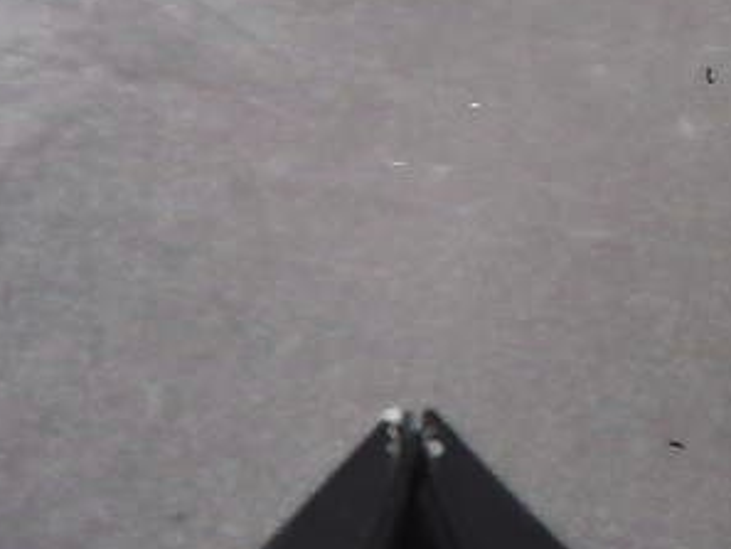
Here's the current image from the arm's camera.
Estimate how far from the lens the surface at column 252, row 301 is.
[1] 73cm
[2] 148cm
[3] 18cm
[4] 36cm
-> 4
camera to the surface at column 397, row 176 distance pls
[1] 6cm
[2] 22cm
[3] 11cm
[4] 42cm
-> 4
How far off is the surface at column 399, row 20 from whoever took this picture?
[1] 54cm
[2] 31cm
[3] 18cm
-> 1
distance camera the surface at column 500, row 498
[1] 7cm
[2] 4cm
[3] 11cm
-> 3
